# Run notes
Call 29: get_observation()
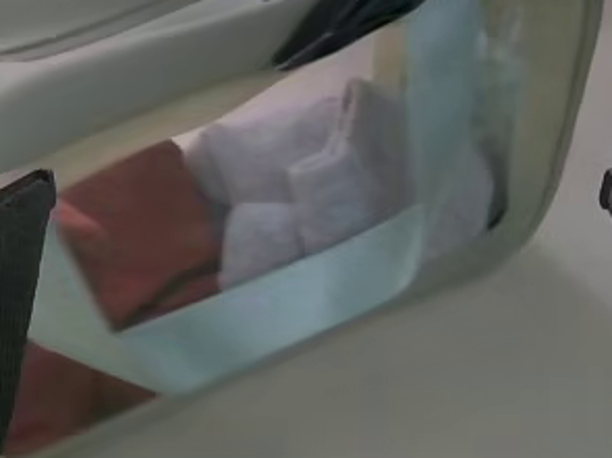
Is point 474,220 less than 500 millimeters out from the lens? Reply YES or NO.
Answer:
YES
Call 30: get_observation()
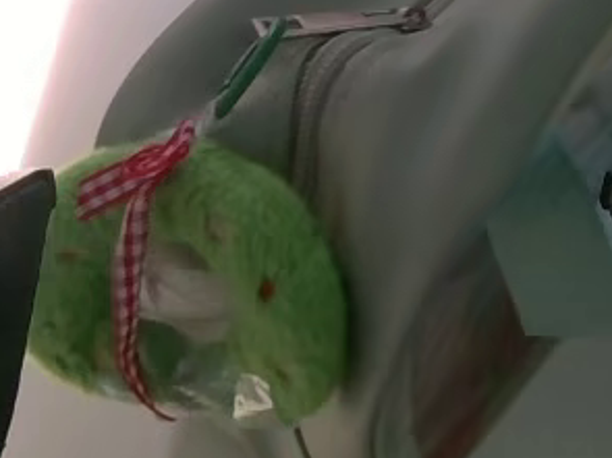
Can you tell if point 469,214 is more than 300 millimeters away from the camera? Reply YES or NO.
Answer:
NO
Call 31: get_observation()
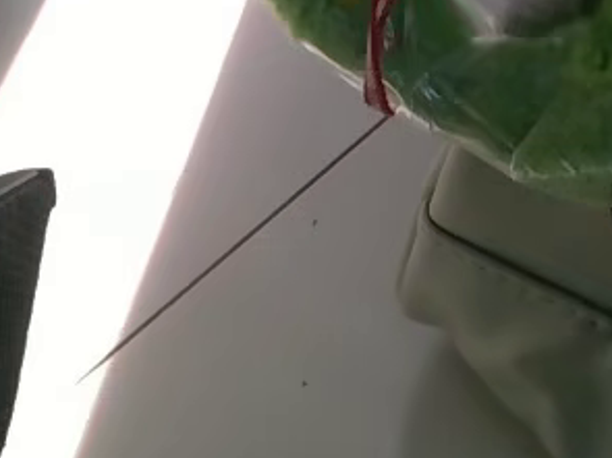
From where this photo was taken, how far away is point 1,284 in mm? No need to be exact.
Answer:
81
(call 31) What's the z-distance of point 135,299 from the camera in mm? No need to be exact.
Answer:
244
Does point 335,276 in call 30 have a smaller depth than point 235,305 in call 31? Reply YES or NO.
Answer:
YES
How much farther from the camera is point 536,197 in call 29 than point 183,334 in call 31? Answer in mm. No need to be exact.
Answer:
62
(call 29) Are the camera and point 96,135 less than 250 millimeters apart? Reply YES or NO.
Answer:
YES
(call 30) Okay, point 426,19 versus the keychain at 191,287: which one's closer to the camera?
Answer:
keychain at 191,287
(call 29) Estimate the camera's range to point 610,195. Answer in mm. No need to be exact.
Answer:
110
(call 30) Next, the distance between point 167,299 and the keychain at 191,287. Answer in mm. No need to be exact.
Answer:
6
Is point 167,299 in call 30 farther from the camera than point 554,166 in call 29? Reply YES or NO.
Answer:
NO
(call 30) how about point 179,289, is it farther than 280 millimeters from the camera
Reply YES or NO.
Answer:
NO
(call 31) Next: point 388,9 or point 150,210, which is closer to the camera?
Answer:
point 388,9
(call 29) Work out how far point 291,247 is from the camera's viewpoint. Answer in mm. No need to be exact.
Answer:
266
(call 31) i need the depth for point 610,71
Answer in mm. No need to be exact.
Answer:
89
